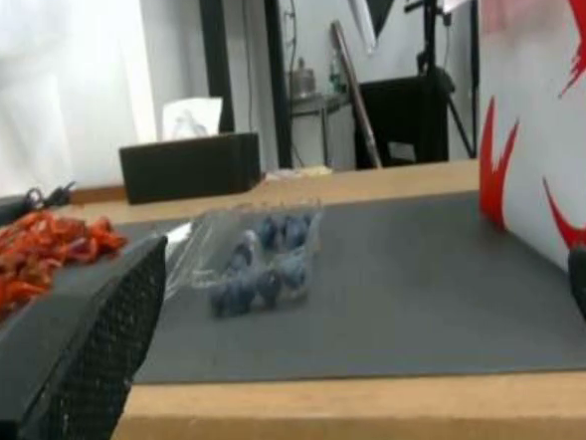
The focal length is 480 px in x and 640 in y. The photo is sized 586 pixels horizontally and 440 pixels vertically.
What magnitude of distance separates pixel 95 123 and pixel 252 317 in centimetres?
72.6

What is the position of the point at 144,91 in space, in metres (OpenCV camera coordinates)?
(-0.290, -0.188, 0.965)

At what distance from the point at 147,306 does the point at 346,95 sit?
2537 millimetres

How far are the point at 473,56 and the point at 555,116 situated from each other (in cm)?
235.3

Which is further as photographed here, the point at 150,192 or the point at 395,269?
the point at 150,192

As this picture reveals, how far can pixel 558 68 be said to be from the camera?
0.31 m

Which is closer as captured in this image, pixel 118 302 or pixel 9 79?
pixel 118 302

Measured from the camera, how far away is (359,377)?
10.56 inches

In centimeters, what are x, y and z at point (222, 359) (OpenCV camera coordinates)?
(-4.5, 6.8, 31.2)

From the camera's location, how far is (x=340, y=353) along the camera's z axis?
0.29 m

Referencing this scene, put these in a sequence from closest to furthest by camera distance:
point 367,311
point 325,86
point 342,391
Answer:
point 342,391
point 367,311
point 325,86

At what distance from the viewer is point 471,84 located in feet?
8.21

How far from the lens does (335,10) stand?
2.80m

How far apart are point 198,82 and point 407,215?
737 mm

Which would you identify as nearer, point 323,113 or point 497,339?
point 497,339

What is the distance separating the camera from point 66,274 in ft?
1.76

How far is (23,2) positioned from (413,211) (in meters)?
0.86

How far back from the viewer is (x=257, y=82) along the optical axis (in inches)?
55.15

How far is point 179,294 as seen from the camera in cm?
43.0

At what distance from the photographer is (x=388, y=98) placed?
2.78 meters

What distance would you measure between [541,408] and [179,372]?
0.21 m

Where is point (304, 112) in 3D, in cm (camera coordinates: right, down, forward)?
(4.8, -31.9, 193.8)

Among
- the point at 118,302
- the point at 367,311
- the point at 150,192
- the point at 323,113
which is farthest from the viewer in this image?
the point at 323,113
